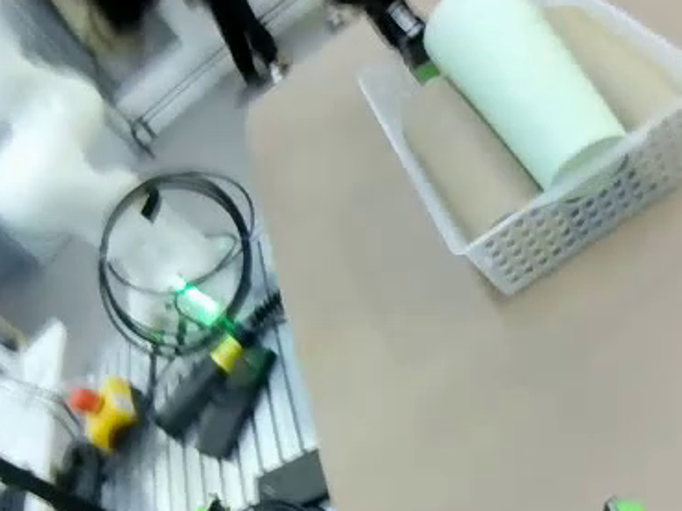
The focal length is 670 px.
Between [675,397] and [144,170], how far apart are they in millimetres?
3946

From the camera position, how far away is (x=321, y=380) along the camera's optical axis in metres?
0.531

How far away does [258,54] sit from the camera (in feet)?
11.730

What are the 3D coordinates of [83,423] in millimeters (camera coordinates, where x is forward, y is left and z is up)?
(1012, 423, -261)

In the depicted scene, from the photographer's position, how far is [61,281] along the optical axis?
3913mm

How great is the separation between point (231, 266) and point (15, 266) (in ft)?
13.713

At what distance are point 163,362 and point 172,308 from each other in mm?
77

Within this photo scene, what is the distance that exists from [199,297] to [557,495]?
2.200 feet

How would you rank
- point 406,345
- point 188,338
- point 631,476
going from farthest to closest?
point 188,338 > point 406,345 > point 631,476

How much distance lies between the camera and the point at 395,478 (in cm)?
42.6

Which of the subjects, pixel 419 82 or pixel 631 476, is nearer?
pixel 631 476

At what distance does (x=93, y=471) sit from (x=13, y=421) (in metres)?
0.345

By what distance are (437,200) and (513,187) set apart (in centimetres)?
5.8

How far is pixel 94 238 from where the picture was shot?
2.843 ft

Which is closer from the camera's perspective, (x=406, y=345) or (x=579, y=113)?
(x=579, y=113)

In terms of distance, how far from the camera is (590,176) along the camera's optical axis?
1.303ft

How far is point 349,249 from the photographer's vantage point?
62.4 centimetres

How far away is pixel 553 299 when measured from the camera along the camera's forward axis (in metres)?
0.439

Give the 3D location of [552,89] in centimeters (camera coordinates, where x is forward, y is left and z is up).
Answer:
(40.3, -13.1, 10.8)

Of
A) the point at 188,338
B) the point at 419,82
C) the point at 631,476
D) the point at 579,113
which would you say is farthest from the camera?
the point at 188,338

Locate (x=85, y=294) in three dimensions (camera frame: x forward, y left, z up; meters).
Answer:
(3.515, 1.410, -0.188)

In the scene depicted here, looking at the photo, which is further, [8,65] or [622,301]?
[8,65]

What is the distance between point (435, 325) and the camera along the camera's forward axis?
0.493 meters
